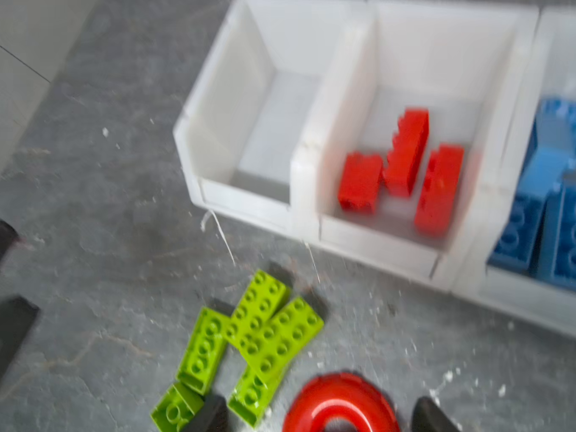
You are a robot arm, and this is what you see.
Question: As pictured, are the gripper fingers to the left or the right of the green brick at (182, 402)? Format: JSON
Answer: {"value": "right"}

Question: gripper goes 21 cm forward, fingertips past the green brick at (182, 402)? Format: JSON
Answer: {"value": true}

